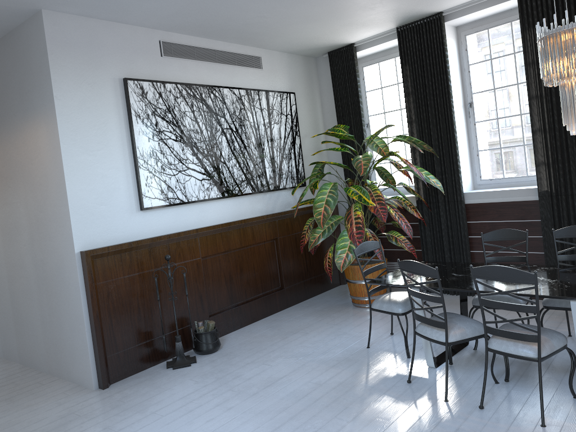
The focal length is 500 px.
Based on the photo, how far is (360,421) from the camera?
324 cm

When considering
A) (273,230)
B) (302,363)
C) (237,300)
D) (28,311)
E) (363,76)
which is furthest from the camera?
(363,76)

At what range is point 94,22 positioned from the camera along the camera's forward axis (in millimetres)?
4589

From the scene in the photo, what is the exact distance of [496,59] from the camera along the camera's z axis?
575 centimetres

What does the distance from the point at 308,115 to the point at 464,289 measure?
4010 mm

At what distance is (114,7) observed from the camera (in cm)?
438

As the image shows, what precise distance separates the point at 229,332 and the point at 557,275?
11.1 ft

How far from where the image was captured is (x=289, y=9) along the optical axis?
5010 mm

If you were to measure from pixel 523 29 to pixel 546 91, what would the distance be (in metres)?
0.69

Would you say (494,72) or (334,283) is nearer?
(494,72)

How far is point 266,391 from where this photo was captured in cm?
389

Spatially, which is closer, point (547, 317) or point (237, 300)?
point (547, 317)

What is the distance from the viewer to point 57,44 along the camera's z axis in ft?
14.2

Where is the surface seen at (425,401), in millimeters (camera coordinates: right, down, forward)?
(942, 1406, 3413)

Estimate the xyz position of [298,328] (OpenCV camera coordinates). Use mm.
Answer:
(119, 1438, 5397)

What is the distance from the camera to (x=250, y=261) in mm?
5920

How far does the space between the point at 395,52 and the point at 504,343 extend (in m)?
4.55

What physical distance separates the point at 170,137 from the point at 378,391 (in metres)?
3.12

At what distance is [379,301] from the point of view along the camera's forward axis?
14.6 ft

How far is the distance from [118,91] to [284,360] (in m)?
2.95

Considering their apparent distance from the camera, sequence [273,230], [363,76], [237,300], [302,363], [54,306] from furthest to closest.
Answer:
[363,76] > [273,230] > [237,300] > [54,306] > [302,363]

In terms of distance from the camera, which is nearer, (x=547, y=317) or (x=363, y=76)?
(x=547, y=317)

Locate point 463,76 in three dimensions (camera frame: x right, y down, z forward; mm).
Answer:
(2122, -1451, 6037)
